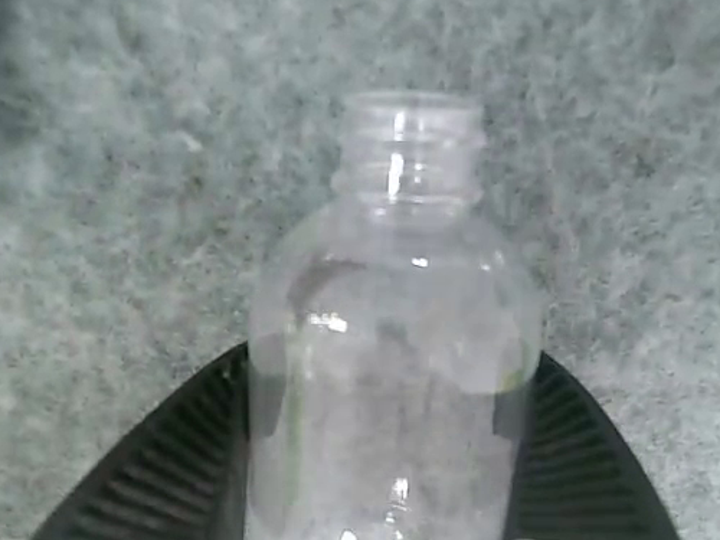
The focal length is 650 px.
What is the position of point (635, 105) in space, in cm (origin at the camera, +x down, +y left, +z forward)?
(-3.1, -5.2, 12.2)

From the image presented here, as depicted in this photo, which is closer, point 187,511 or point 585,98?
point 187,511

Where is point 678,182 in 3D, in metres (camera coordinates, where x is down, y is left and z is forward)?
(-0.017, -0.063, 0.128)

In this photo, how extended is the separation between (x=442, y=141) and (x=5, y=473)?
11.8 cm

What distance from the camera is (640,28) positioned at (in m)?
0.117

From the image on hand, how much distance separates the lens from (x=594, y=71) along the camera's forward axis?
11.9cm

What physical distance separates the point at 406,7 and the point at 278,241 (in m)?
0.049

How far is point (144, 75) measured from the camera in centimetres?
11.5

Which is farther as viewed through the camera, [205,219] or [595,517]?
[205,219]

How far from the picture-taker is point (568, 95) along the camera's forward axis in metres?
0.121

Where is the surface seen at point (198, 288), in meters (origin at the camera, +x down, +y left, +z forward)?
(0.004, 0.032, 0.130)

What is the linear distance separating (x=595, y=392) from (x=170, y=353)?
0.093m

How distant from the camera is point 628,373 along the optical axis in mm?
144

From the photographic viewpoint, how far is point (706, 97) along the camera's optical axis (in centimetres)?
12.2

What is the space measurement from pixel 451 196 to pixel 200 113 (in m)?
0.048

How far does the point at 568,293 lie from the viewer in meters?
0.136

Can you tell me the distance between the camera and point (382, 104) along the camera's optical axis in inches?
4.52

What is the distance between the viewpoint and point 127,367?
136 mm

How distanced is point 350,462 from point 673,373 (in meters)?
0.078

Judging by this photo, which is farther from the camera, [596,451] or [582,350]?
[582,350]

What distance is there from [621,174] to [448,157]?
4.0 cm
